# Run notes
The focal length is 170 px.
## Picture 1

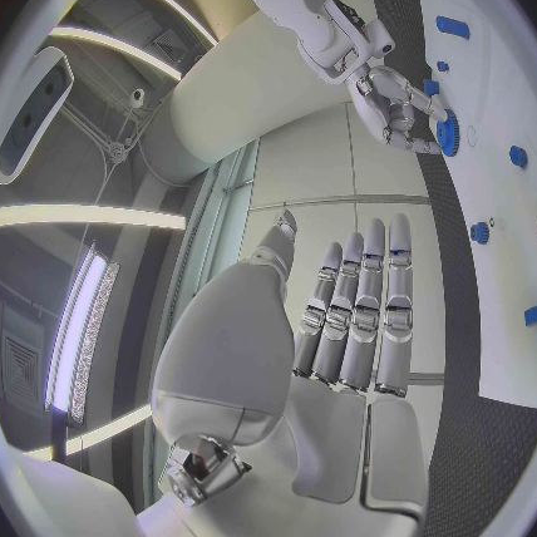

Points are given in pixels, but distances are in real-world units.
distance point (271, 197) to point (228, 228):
83 centimetres
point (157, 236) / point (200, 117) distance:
107 centimetres
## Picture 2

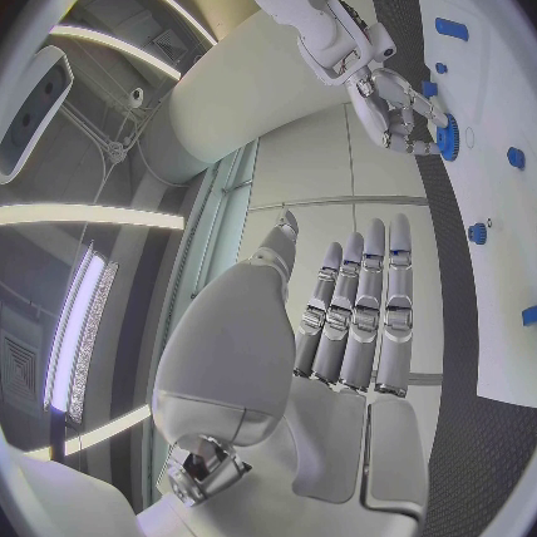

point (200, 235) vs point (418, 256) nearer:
point (418, 256)
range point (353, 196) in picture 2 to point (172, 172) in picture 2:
174 centimetres
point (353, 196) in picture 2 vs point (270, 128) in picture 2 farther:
point (270, 128) in picture 2
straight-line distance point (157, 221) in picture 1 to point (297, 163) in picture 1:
122 centimetres
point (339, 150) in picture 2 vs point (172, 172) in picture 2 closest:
point (339, 150) in picture 2
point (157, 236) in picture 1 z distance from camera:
161 centimetres
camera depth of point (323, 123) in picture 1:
124 centimetres
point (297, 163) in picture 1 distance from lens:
125 centimetres
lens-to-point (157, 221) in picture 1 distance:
125 centimetres
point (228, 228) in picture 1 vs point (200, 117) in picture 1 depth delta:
84 centimetres
